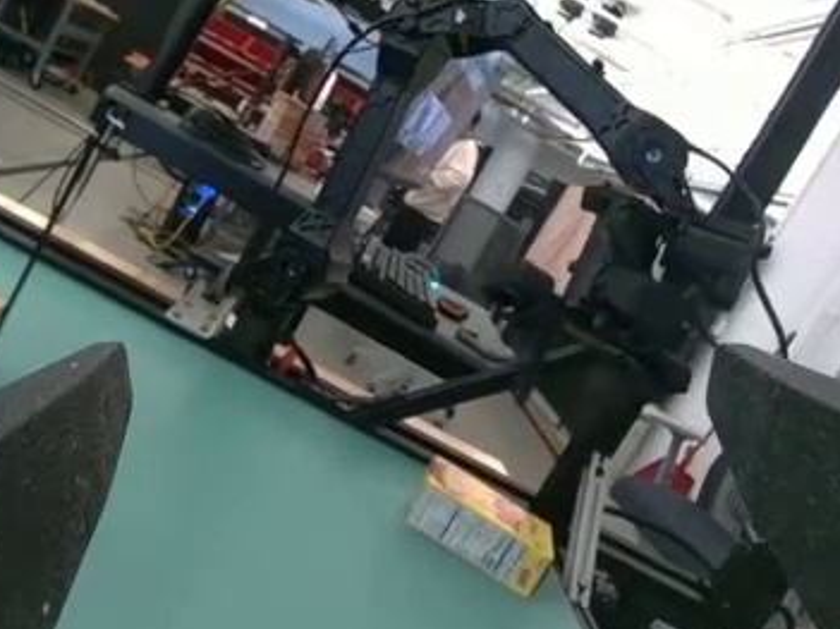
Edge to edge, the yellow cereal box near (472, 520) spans 6.2 cm.
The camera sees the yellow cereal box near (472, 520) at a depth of 64.5 cm.
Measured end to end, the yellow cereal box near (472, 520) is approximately 11.6 cm.
